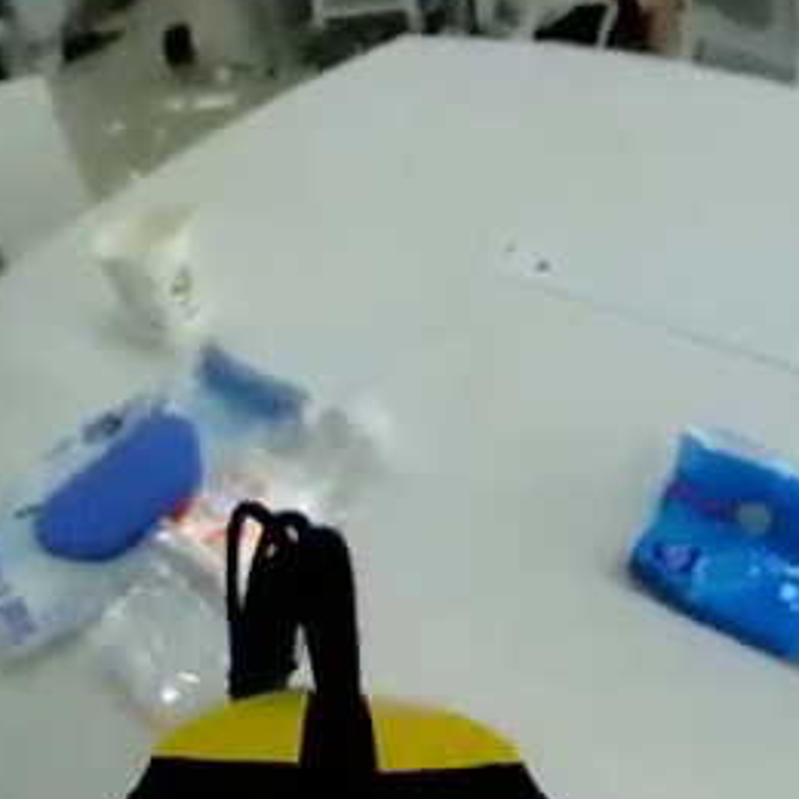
To approach the paper cup from the side away from the blue tissue pack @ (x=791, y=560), do I come in from the right or left, in the camera view?
Answer:
left
A rangefinder aimed at the paper cup accidentally measured the blue tissue pack instead. Is the resulting reading for the paper cup too high or too low?
Answer:
too low
If the blue tissue pack were stacked directly on top of the paper cup, which way would the blue tissue pack have to shift sideways in the image: right or left?
Answer:
left
